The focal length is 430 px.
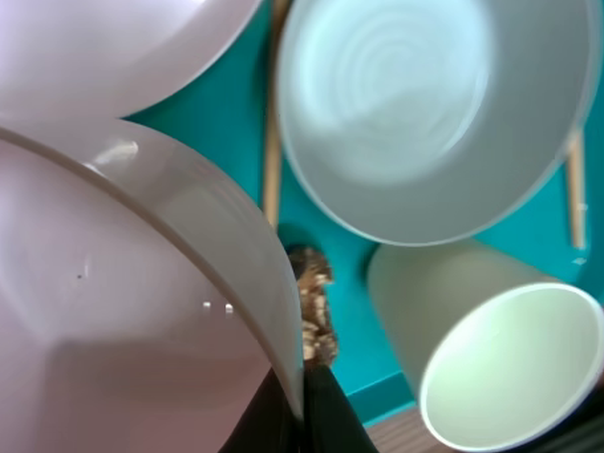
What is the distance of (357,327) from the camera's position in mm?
241

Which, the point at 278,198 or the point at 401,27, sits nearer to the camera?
the point at 401,27

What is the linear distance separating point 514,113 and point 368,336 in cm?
13.8

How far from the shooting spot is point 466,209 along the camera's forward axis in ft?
0.602

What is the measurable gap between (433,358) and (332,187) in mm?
72

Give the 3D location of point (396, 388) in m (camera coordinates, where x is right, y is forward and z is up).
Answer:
(0.057, 0.258, -0.097)

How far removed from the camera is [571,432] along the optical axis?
0.309 meters

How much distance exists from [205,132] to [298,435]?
0.142 m

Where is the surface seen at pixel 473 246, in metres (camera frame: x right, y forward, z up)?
(0.073, 0.184, -0.008)

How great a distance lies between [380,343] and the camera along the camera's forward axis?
249mm

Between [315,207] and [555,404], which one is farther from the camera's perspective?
[315,207]

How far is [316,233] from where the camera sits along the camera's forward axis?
21.3 cm

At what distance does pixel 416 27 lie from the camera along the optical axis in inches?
6.98

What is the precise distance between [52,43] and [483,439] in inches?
8.65

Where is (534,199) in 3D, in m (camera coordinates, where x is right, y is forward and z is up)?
(0.126, 0.232, 0.014)

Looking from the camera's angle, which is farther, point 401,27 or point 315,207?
point 315,207

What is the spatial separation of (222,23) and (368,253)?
0.416 feet

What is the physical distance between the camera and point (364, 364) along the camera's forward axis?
253 millimetres

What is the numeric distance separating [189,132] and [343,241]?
9.0 cm

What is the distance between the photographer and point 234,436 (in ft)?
0.203

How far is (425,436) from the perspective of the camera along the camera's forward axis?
292 mm
